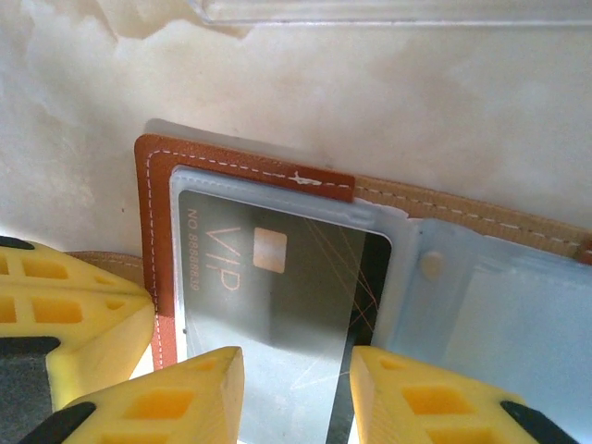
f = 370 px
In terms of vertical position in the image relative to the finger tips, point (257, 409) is further down.
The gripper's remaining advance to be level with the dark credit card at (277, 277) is 0.9 cm.
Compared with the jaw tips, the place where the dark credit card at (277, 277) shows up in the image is higher.
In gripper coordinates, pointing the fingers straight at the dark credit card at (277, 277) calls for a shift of 0.5 cm left and 2.1 cm up.
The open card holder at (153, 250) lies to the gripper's left.
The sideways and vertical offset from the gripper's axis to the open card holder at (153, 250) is 4.2 cm left and 2.0 cm up.
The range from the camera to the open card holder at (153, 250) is 10.5 cm.
